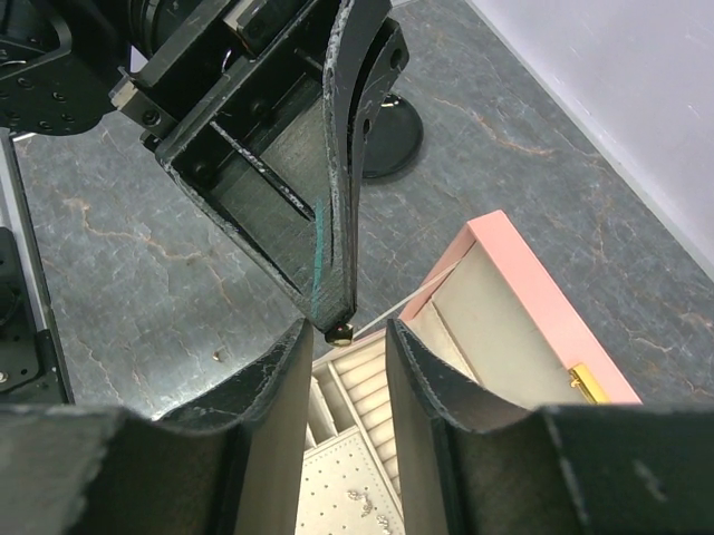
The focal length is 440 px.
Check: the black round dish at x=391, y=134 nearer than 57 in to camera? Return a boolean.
true
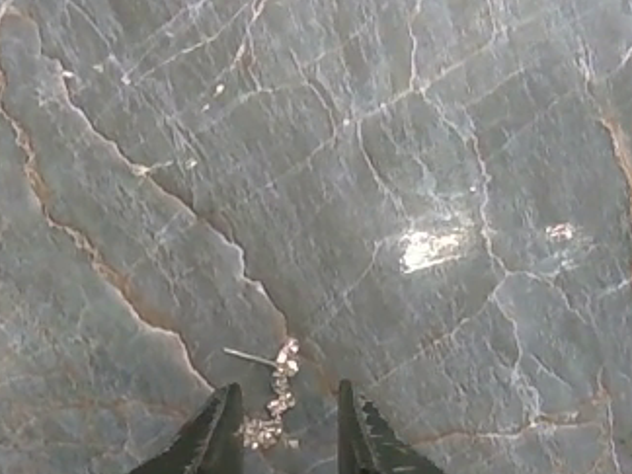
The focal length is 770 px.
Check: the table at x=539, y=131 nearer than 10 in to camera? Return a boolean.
true
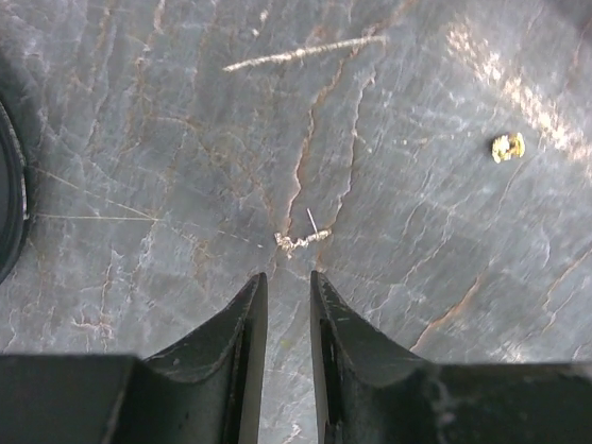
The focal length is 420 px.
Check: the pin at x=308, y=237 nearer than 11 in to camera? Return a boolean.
true
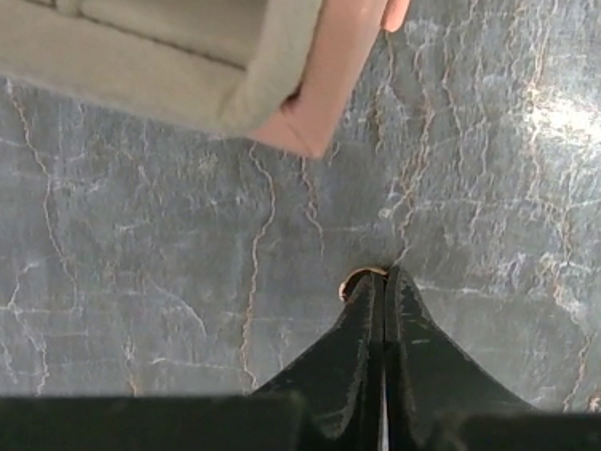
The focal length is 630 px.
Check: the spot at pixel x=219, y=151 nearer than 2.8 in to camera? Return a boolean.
false
